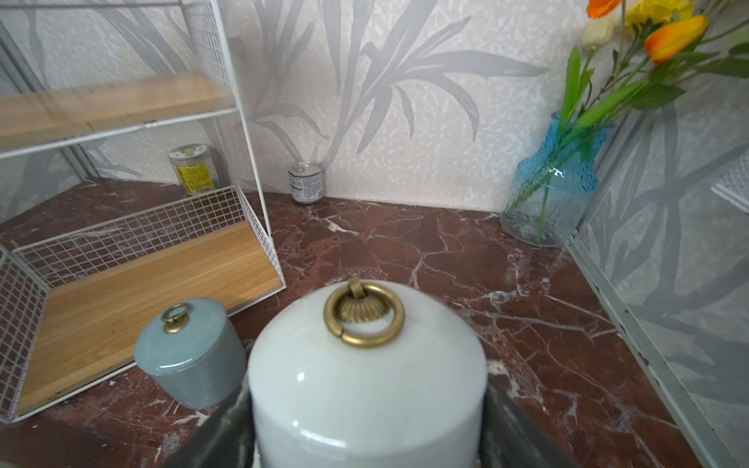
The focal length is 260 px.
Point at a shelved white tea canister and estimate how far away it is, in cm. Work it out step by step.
Position in the image: (368, 364)
Edges: (247, 374), (486, 374)
Size in the image = 486 − 247 = 239 px
Actual size ≈ 6.5 cm
Distance = focal length × actual size ÷ size in the image = 260 × 6.5 ÷ 239 = 7.1 cm
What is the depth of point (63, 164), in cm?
65.5
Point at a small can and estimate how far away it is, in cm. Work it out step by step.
Position in the image: (305, 172)
Edges: (304, 161), (309, 203)
Size in the image = √((309 − 304)² + (203 − 161)²) = 42 px
Actual size ≈ 9.1 cm
Distance = focal length × actual size ÷ size in the image = 260 × 9.1 ÷ 42 = 56.3 cm
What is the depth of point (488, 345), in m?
0.344
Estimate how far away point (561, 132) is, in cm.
41.8
